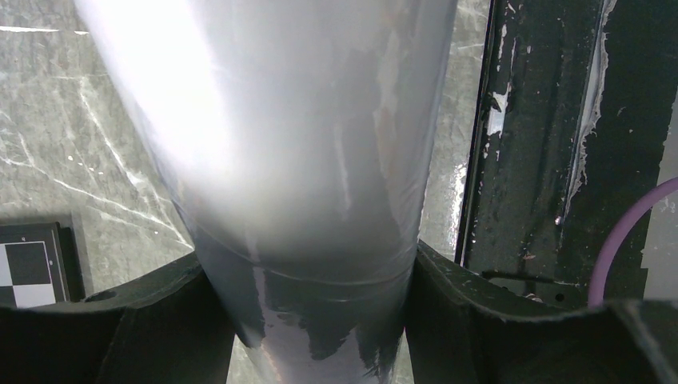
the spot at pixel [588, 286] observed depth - 25 cm
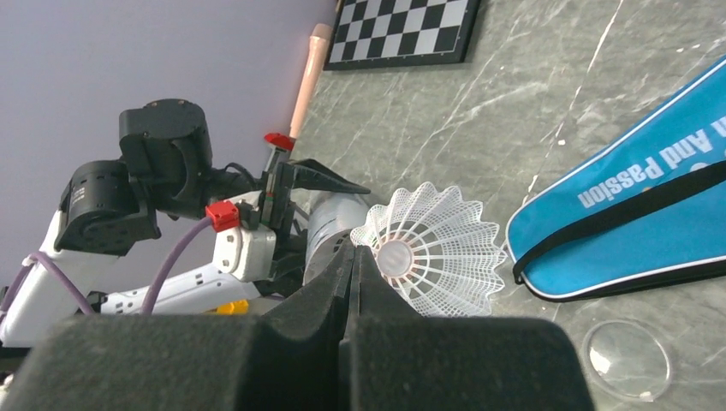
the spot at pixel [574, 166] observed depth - 38 cm
